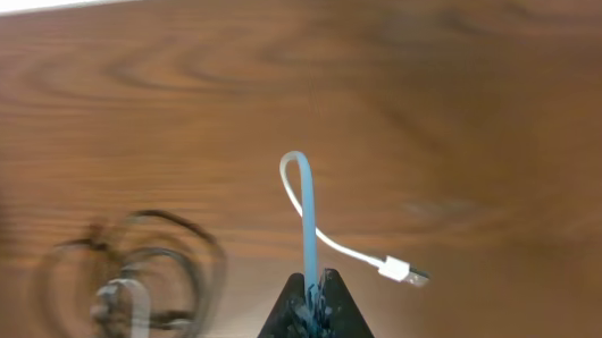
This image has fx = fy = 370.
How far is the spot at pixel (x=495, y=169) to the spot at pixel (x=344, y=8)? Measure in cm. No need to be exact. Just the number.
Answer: 27
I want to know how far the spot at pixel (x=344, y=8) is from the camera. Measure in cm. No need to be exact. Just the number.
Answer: 46
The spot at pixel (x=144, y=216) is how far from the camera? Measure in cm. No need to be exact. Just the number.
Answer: 44
